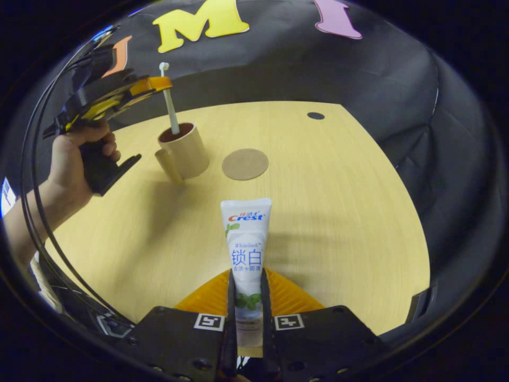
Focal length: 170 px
Q: Do you know how wide the coaster is?
A: 3.7 inches.
Q: Which one's further back, the toothbrush or the coaster?
A: The coaster.
Q: Looking at this photo, is the toothpaste or the tabletop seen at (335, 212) farther from where the picture was taken?
A: The tabletop.
Q: What's the camera depth reading for the cup?
A: 10.8 inches.
